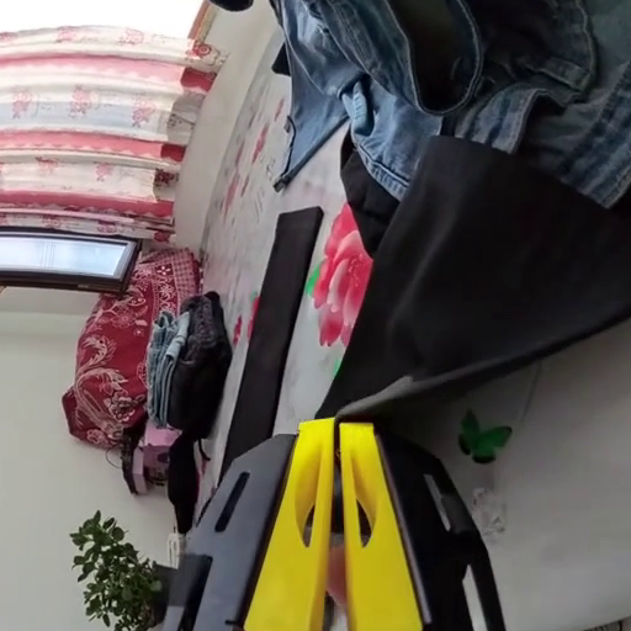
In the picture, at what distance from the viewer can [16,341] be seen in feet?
7.23

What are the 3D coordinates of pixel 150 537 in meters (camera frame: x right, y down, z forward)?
(-0.950, 1.169, 1.514)

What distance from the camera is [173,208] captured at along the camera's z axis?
230.4 centimetres

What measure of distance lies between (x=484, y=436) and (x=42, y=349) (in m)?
3.01

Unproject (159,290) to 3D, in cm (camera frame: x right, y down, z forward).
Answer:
(-102.5, -21.5, 223.0)

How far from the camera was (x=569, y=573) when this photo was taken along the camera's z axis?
14.6cm

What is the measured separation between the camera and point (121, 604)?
89.2cm

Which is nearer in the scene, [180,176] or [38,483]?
[38,483]

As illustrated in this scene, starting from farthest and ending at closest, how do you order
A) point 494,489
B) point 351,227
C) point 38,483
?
point 38,483 > point 351,227 > point 494,489

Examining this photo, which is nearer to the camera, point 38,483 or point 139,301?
point 38,483

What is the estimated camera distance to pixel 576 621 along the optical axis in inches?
4.89

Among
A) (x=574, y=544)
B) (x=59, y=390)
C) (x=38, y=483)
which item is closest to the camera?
(x=574, y=544)

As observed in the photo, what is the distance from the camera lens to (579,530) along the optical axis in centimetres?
15.5

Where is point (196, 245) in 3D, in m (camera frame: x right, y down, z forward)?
(-0.874, -0.556, 2.576)

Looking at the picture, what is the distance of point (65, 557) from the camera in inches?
48.03

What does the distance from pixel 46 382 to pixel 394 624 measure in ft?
9.21

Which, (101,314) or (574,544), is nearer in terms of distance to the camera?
(574,544)

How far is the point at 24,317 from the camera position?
2.40 m

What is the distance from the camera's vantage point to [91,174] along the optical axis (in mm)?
2006

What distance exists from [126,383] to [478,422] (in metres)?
1.79

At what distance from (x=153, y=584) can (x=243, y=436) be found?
805 millimetres

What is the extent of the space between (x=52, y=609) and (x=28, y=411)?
1328 mm

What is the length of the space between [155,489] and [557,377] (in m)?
2.13
